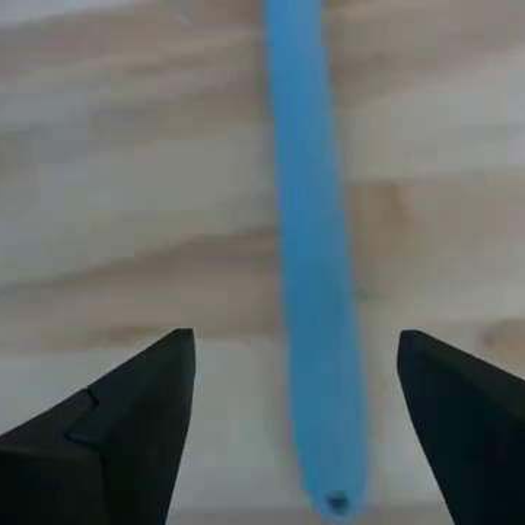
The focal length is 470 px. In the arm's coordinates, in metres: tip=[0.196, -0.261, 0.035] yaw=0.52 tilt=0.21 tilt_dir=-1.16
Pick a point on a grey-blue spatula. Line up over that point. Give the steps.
Grey-blue spatula: at (312, 263)
Spot straight below the gripper: (293, 286)
Offset right in the picture: about 0.004 m
Offset up in the picture: about 0.008 m
Picture right, in the arm's axes = (cos(yaw), sin(yaw)) = (cos(0.52), sin(0.52)) = (0.868, 0.497)
Picture up, in the arm's axes = (-sin(yaw), cos(yaw)) = (-0.497, 0.868)
Move = offset right * picture right + offset up * picture up = 0.004 * (0.868, 0.497) + 0.008 * (-0.497, 0.868) = (-0.001, 0.009) m
New position = tip + move = (0.196, -0.261) + (-0.001, 0.009) = (0.195, -0.252) m
Length of the move = sqrt((-0.001)^2 + 0.009^2) = 0.009 m
Lined up before moving (within 0.02 m)? 0.009 < 0.02, so yes
